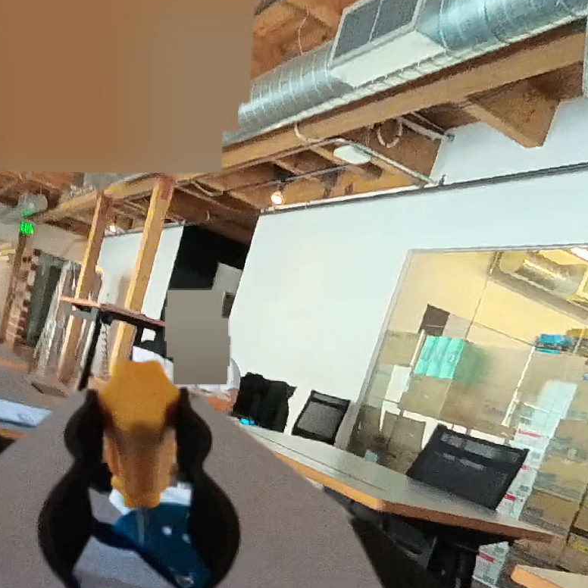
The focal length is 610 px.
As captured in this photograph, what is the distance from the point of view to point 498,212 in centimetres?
557.3

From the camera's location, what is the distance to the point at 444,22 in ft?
11.666

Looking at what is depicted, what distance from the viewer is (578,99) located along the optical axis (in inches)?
212.83

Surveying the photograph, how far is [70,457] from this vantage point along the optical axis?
0.098 m

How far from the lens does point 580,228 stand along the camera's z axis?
5.006 m

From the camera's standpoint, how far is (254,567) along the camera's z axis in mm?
80
